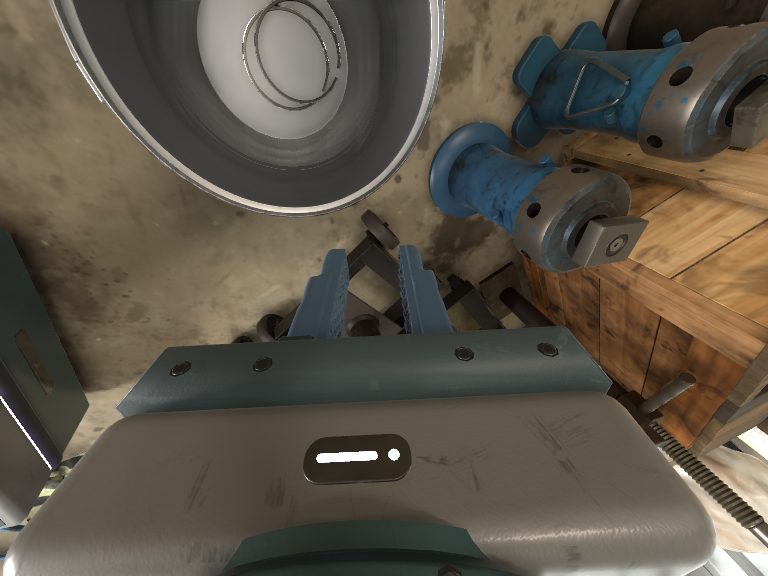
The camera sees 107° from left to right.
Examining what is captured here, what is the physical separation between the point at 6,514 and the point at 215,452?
29.03 inches

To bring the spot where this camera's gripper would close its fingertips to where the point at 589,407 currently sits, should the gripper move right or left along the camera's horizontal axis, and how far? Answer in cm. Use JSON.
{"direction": "right", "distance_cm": 4.7}

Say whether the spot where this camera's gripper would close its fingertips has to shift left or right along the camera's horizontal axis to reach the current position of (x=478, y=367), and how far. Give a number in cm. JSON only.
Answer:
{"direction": "right", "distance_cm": 2.8}

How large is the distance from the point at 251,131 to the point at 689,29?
0.711 metres

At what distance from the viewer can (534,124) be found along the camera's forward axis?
579mm

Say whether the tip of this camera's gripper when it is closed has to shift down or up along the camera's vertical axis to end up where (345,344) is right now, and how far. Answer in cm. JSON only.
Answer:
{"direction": "down", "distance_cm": 3.0}

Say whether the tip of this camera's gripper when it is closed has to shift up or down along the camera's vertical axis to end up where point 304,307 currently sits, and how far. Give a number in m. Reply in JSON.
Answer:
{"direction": "down", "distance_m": 0.022}

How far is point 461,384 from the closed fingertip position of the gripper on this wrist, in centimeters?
10.8

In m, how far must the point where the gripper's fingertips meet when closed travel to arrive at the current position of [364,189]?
0.183

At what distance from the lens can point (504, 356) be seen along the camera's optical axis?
0.070 meters

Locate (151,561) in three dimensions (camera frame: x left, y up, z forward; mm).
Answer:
(34, -40, 42)

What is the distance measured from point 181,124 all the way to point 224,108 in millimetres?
169

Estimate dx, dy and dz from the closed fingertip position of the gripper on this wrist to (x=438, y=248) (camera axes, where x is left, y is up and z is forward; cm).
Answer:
(-14.2, 8.4, 54.8)

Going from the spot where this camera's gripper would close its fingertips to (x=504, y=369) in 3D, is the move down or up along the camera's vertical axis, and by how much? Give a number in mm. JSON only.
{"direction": "down", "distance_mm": 34}

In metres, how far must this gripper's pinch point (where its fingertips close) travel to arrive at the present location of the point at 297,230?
0.458

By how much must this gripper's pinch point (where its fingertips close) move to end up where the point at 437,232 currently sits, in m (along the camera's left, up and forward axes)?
(-0.134, 0.118, 0.520)

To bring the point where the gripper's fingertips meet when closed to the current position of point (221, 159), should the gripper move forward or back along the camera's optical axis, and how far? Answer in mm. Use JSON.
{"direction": "forward", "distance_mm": 149}

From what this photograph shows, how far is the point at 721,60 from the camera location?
1.016 feet

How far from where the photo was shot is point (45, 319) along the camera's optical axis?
48.7cm

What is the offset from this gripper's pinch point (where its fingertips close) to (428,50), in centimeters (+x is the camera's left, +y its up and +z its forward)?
(-4.8, 20.8, 10.4)
